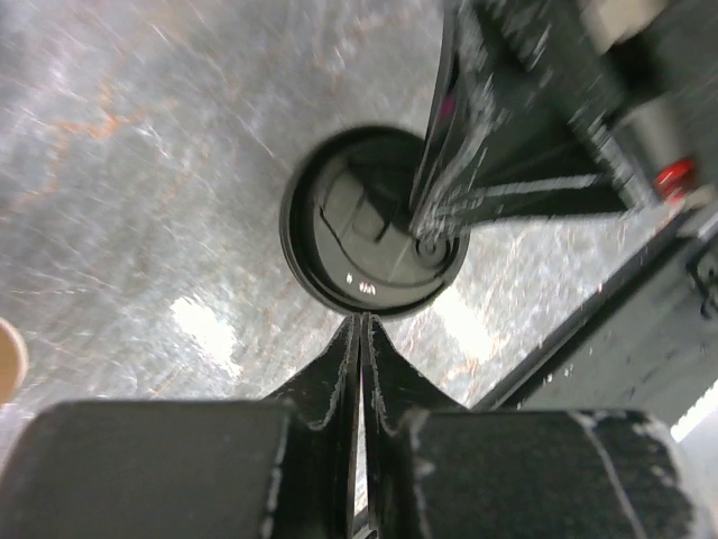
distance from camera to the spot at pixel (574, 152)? 12.6 cm.
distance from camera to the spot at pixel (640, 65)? 8.9 cm.
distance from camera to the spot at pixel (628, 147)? 10.4 cm.
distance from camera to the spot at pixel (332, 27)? 27.8 cm.
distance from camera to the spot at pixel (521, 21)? 7.4 cm.
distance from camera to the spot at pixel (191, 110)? 26.4 cm.
